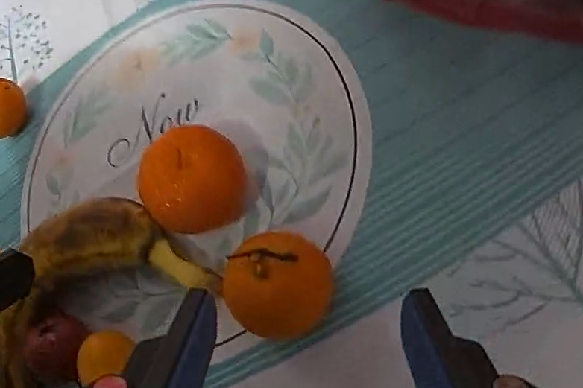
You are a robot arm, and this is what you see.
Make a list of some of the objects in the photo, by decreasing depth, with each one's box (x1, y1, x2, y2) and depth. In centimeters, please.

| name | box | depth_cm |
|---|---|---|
| orange fruit | [136, 124, 247, 234] | 17.2 |
| red apple | [24, 311, 90, 384] | 17.0 |
| orange fruit | [77, 329, 136, 387] | 16.4 |
| orange fruit | [222, 231, 334, 340] | 15.1 |

